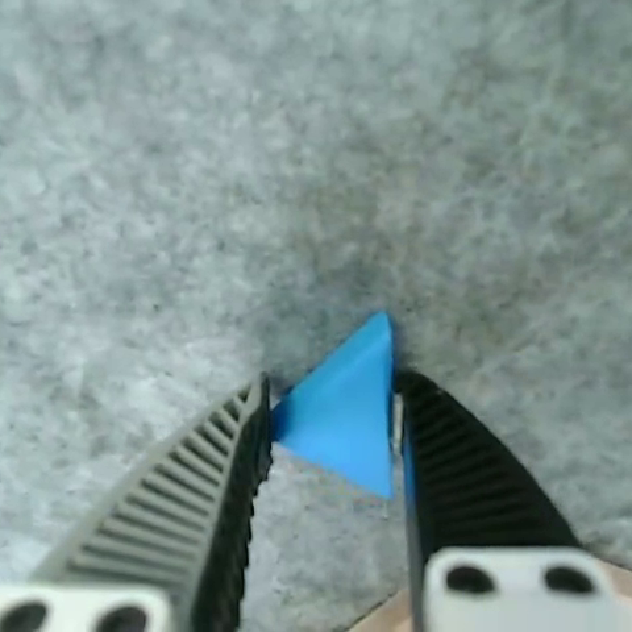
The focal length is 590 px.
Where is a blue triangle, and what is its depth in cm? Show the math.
Pixel: (341, 410)
Edges: (279, 402), (391, 405)
Size in the image = sqrt((391 - 279)**2 + (405 - 402)**2) = 112 px
Real size ~ 2.2 cm
Depth = focal length * real size / size in the image = 590 * 2.2 / 112 = 11.6 cm
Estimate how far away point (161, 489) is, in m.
0.092
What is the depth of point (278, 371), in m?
0.112
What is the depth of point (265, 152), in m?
0.083
